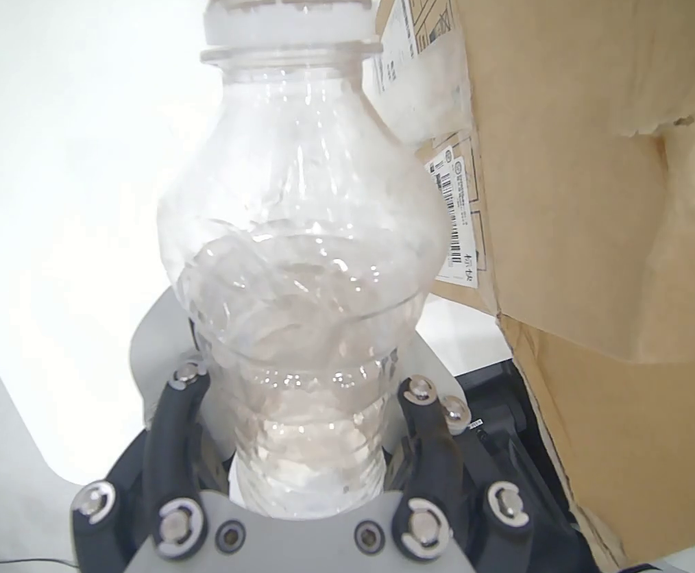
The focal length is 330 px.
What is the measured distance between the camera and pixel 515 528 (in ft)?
0.245

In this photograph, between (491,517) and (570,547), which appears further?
(570,547)

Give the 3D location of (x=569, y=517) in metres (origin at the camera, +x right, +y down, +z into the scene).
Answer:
(0.482, 0.496, 0.701)

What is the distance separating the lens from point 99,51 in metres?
0.273

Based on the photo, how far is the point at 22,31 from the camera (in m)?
0.258

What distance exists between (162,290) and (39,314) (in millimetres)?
136

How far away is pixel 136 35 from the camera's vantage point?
277 mm

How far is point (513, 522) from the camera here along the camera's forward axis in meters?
0.075

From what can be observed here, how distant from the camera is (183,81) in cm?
28.9

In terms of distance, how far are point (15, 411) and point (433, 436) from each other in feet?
4.469

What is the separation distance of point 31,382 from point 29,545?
1.264 meters

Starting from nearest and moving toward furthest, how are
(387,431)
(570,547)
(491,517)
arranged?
(491,517), (387,431), (570,547)

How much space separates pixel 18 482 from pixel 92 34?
1.367 m

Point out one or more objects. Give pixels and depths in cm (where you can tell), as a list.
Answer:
- open brown cardboard box (597,216)
- white-capped bottle (295,216)
- white table (15,147): 27.0 cm

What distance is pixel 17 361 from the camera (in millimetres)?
292

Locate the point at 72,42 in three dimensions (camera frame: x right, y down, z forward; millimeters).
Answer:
(-254, -230, 268)

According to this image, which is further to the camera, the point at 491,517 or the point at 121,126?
the point at 121,126

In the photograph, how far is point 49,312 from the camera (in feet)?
0.963
